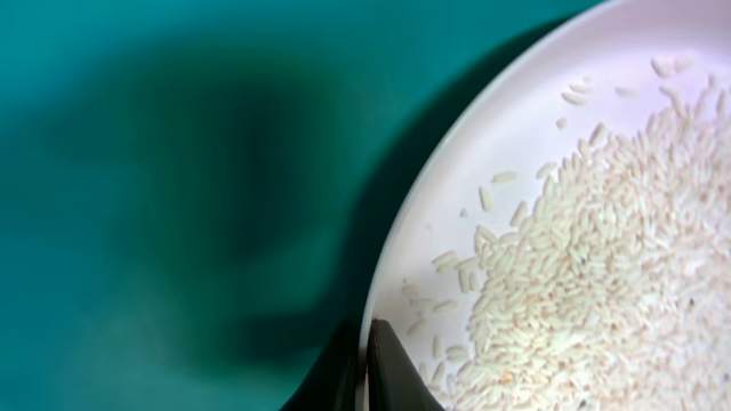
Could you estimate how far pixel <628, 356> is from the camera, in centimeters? Approx. 10.2 centimeters.
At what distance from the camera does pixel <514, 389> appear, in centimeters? Approx. 9.4 centimeters.
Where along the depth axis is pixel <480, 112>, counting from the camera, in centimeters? Approx. 9.0 centimeters.
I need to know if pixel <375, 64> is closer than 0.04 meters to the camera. No.
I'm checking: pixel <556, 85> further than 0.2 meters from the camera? No.
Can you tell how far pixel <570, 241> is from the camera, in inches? Approx. 3.7 inches.
